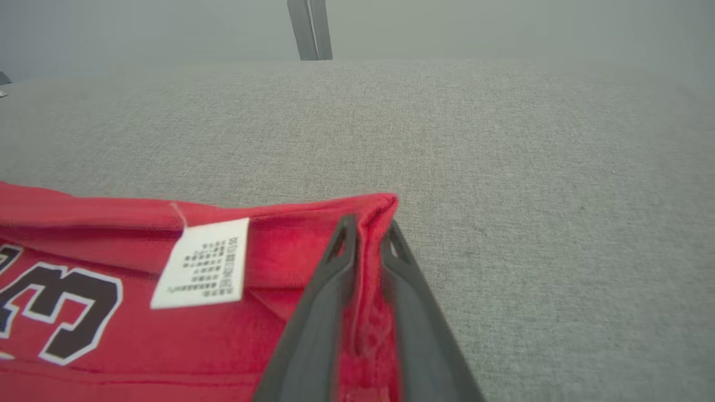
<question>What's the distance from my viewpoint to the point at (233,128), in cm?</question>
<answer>Maybe 22.5 centimeters.</answer>
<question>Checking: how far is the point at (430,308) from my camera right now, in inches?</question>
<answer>2.6 inches or so.</answer>
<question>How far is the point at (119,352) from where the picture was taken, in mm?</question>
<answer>That's 119 millimeters.</answer>
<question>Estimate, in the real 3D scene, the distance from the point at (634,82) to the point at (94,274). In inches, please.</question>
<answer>18.0 inches or so.</answer>
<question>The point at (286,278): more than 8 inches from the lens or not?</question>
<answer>No</answer>
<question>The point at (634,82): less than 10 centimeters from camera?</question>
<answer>No</answer>
